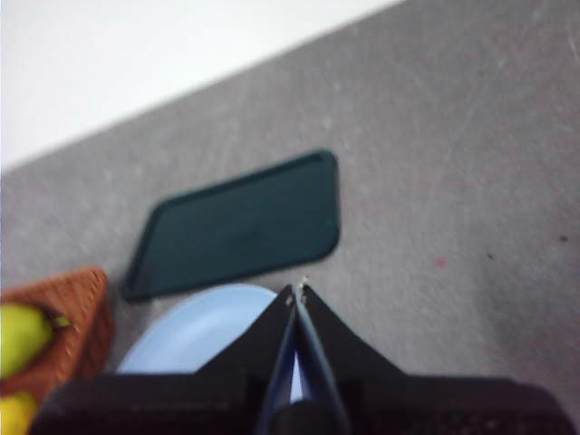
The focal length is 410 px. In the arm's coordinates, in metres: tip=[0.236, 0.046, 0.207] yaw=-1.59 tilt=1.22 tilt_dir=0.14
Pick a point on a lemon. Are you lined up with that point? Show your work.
Lemon: pixel (19, 407)
Spot straight below the gripper: below the picture
Error right in the picture ≈ -0.334 m
Error up in the picture ≈ 0.077 m
Picture right, in the arm's axes = (cos(yaw), sin(yaw)) = (cos(-1.59), sin(-1.59)) = (-0.019, -1.000)
Picture up, in the arm's axes = (-sin(yaw), cos(yaw)) = (1.000, -0.019)
Move = error right × picture right + error up × picture up = -0.334 × (-0.019, -1.000) + 0.077 × (1.000, -0.019) = (0.083, 0.333) m
New position = tip + move = (0.236, 0.046) + (0.083, 0.333) = (0.319, 0.379) m
Distance to move = √(0.083² + 0.333²) = 0.343 m
Lined up (within 0.02 m)? 0.343 ≥ 0.02, so no
